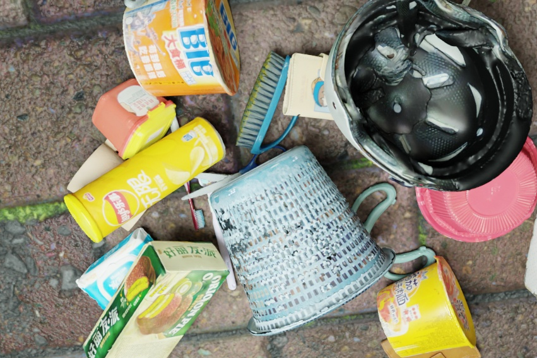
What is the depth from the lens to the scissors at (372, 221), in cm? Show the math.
Opposite edges: (362, 191), (404, 276)
Actual size parallel to the image plane ≈ 14.6 cm
Size in pixels = √((404 - 362)² + (276 - 191)²) = 95 px
Focal length ≈ 580 px
Distance from the camera = focal length × actual size / size in pixels = 580 × 14.6 / 95 = 89.1 cm
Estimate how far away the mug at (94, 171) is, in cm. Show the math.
Opposite edges: (82, 164), (144, 213)
Actual size parallel to the image plane ≈ 11.3 cm
Size in pixels = √((144 - 82)² + (213 - 164)²) = 79 px
Distance from the camera = focal length × actual size / size in pixels = 580 × 11.3 / 79 = 83.0 cm
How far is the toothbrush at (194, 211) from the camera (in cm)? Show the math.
Opposite edges: (174, 118), (200, 228)
Actual size parallel to the image plane ≈ 16.8 cm
Size in pixels = √((200 - 174)² + (228 - 118)²) = 113 px
Distance from the camera = focal length × actual size / size in pixels = 580 × 16.8 / 113 = 86.2 cm
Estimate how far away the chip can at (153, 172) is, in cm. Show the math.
Opposite edges: (75, 221), (215, 129)
Actual size parallel to the image plane ≈ 22.4 cm
Size in pixels = √((215 - 75)² + (221 - 129)²) = 168 px
Distance from the camera = focal length × actual size / size in pixels = 580 × 22.4 / 168 = 77.3 cm
